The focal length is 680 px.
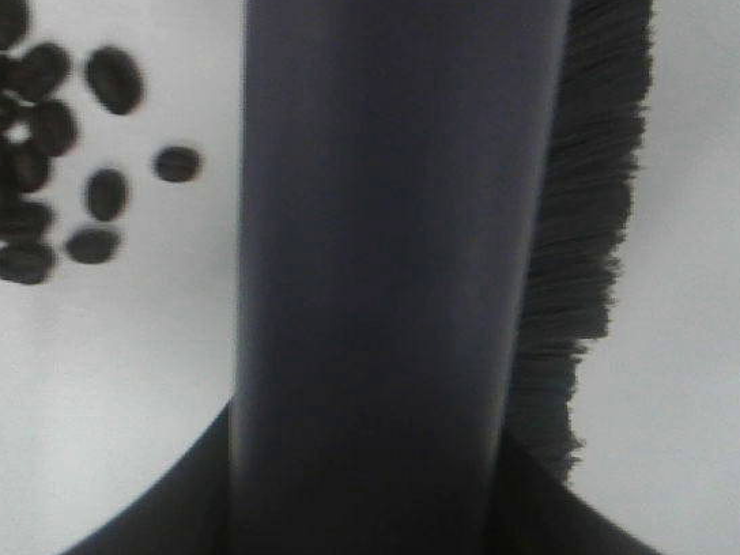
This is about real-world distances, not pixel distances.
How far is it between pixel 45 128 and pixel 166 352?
5.4 centimetres

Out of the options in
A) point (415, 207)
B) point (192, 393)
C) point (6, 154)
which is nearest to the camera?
point (415, 207)

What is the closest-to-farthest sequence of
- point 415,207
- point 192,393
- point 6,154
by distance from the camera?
1. point 415,207
2. point 6,154
3. point 192,393

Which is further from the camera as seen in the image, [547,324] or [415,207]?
[547,324]

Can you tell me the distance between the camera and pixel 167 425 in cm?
16.0

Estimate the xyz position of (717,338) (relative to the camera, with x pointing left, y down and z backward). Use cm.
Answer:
(-8.3, 1.4, -16.7)

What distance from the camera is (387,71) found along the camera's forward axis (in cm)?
6.2

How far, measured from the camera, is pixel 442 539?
81 mm

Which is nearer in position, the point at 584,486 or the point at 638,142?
the point at 638,142

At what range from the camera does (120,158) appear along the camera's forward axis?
0.435 ft

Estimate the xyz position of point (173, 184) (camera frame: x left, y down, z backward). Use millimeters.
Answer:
(40, -19, -136)

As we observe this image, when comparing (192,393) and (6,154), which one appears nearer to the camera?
(6,154)

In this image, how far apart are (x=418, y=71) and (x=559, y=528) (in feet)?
0.169

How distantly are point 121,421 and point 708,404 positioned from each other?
14.3 cm

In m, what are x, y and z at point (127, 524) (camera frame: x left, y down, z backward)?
(0.027, 0.027, -0.076)

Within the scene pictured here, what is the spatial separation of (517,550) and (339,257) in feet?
0.118

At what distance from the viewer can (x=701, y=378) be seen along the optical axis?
17.2 centimetres

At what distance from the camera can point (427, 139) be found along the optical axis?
6.4 cm

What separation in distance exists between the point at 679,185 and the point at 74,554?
5.31 inches

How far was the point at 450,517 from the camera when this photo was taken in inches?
3.19

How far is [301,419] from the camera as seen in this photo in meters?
0.074

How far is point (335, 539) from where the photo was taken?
0.255 feet
